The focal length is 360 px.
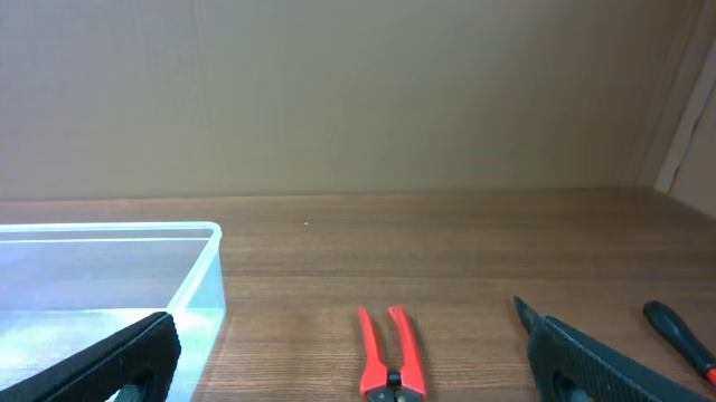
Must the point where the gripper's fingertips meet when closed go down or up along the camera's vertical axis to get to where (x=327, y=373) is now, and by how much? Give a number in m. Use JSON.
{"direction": "down", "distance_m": 0.110}

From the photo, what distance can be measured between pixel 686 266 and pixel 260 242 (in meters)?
0.527

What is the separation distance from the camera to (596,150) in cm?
60.7

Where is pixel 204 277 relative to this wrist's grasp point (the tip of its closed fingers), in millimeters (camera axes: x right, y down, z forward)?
(-114, 25, 181)

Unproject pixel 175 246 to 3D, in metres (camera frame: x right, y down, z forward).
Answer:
(-0.167, 0.043, 0.337)

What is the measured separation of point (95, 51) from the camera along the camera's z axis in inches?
20.80

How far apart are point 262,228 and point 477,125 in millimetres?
373

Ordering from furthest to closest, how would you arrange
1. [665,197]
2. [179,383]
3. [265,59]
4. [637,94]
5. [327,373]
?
[665,197] → [637,94] → [265,59] → [327,373] → [179,383]

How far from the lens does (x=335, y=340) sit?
1.094ft

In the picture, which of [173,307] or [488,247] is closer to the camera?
[173,307]

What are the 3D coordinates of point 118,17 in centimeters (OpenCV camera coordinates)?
(-33.5, -25.9, 50.9)

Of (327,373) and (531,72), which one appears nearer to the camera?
(327,373)

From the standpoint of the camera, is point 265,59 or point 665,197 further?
point 665,197

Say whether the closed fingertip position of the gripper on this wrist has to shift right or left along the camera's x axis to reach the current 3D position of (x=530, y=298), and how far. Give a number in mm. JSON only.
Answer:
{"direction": "right", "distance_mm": 186}

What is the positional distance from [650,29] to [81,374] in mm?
727

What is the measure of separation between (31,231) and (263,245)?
23.5 cm

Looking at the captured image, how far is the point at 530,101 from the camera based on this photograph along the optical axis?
1.875ft

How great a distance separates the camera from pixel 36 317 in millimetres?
363

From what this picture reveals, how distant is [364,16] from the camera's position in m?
0.512

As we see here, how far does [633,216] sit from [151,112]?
0.761m

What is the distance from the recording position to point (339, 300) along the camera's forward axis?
0.381 metres

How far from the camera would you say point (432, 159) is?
60.3 cm

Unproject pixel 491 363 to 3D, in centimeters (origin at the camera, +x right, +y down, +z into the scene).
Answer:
(11.6, 13.9, 30.6)

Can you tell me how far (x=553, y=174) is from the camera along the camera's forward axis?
0.625 metres

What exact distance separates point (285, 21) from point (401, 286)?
396mm

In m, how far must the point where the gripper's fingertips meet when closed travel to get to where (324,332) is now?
0.265

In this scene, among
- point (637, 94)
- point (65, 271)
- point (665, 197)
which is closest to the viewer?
point (65, 271)
